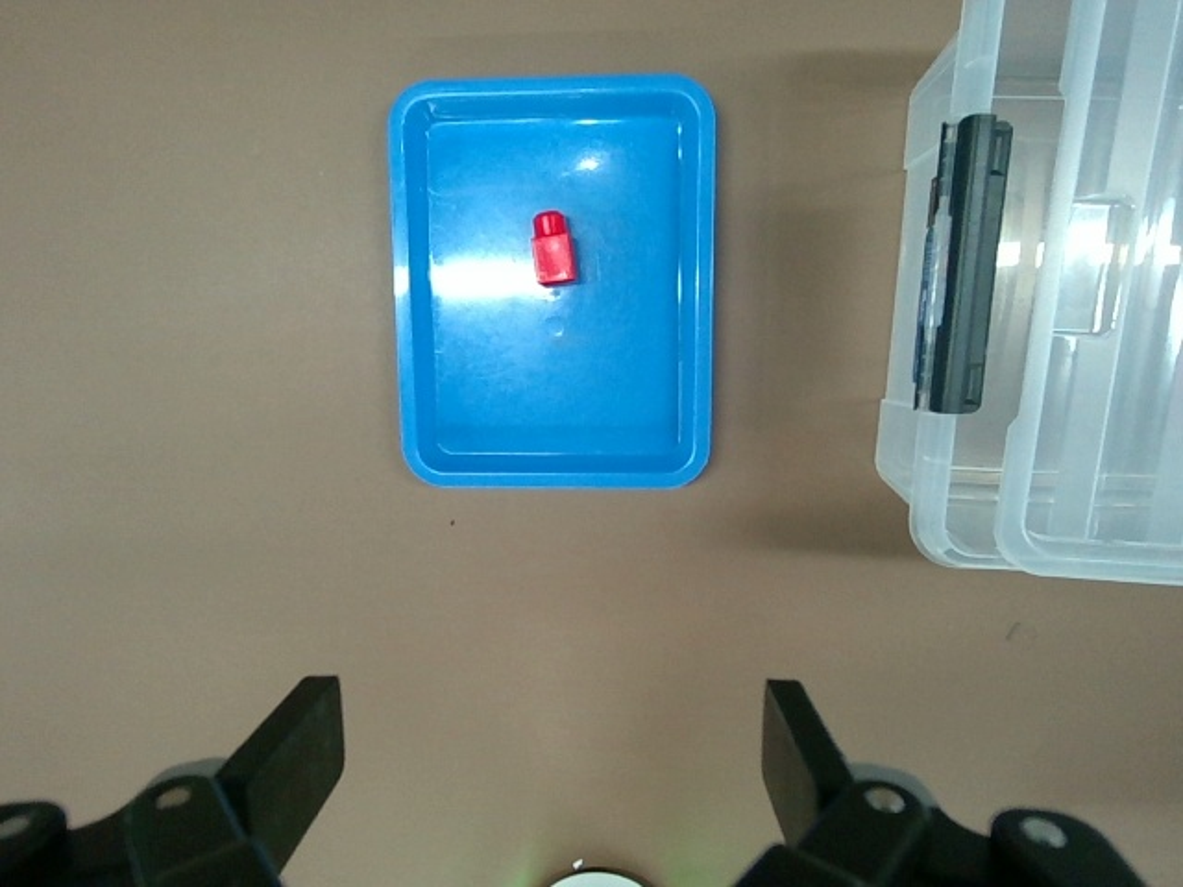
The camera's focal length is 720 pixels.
What does the blue tray measure across in centimeters? Leave out the unit.
26.2

If I'm looking through this camera, how far away is the blue tray in centimeters? Leave out the unit.
63.1

